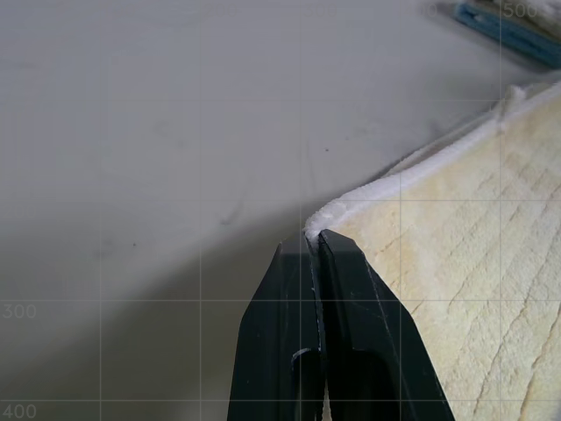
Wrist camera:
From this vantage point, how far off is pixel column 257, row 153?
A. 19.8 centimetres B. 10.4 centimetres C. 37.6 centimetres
A
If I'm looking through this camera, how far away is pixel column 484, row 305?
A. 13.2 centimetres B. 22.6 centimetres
A
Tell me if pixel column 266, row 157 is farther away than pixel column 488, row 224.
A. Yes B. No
A
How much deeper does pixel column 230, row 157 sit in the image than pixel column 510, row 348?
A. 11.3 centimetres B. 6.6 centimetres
B
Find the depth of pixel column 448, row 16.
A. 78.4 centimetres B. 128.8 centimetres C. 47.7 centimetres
C
